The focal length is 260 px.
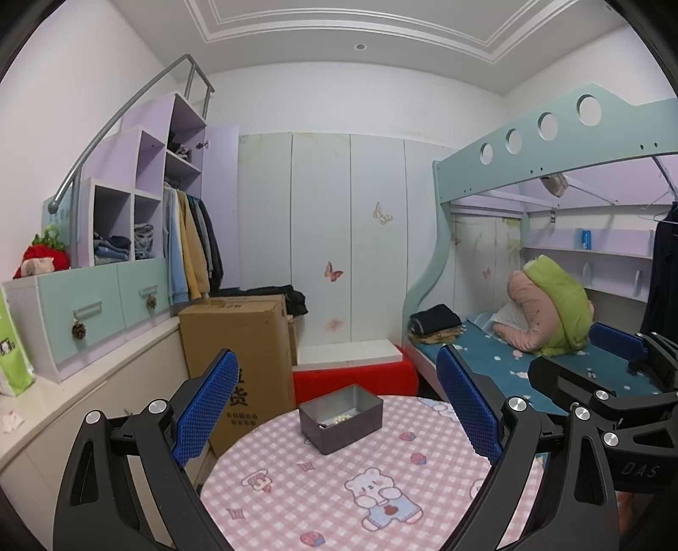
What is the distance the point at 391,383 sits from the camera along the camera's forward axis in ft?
4.93

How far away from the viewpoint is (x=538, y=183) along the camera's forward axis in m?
1.56

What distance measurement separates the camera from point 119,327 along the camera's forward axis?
69.3cm

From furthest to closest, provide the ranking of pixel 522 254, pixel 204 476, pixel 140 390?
pixel 522 254 > pixel 204 476 > pixel 140 390

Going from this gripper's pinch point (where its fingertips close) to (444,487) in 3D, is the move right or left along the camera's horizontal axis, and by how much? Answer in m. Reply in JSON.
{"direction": "right", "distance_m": 0.172}

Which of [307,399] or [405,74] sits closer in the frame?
[307,399]

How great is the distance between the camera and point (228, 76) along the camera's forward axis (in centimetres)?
147.1

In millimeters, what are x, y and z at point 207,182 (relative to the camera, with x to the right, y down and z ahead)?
(-839, -655, 1484)

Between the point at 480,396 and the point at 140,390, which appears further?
the point at 140,390

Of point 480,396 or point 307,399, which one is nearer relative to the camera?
point 480,396

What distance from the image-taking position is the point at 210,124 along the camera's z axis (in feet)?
4.97

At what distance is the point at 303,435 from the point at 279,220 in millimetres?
1438

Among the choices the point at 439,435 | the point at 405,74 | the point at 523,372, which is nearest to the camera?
the point at 439,435

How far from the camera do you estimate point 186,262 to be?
3.649 feet

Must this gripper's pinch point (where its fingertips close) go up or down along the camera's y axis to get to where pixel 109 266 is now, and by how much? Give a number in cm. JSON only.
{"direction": "up", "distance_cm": 9.0}

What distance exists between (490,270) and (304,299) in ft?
4.89

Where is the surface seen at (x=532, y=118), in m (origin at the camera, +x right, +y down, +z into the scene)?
(0.837, -0.694, 0.705)

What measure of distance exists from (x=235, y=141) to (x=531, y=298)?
216.3cm

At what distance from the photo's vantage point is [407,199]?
173.6cm

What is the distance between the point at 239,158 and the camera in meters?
1.58

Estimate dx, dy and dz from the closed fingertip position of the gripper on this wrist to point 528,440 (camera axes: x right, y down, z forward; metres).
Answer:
(0.056, 0.011, -0.081)

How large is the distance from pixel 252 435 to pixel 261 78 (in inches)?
86.75

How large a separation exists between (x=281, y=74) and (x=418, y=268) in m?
1.84

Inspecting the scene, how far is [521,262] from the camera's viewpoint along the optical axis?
1.89 meters

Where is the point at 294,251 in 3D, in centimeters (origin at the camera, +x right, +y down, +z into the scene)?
(-26.8, -20.0, 170.6)

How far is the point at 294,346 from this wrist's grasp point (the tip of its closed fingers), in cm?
138.0

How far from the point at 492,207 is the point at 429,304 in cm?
95.3
